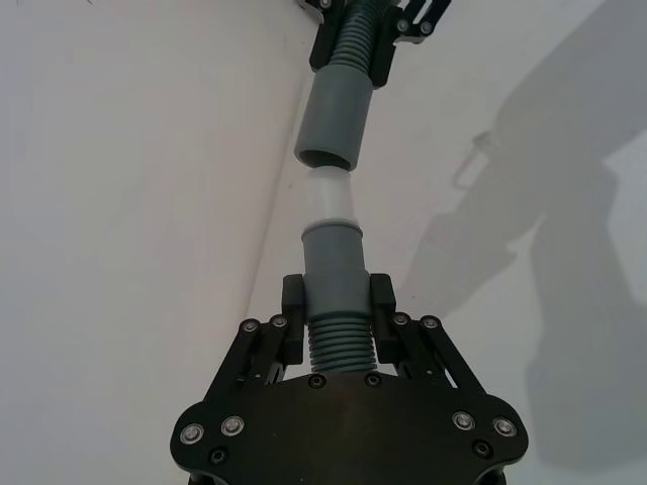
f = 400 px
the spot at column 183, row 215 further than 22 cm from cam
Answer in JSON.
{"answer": true}
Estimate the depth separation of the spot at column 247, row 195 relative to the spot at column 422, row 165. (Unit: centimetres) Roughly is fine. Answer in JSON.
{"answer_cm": 22}
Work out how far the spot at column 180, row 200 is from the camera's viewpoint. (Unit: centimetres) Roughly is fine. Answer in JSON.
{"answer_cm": 54}
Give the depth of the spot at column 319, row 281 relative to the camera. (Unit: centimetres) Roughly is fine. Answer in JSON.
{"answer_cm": 15}
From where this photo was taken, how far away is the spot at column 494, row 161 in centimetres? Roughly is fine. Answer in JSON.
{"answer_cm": 34}
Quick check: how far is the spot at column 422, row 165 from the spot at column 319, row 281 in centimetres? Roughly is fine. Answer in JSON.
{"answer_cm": 29}
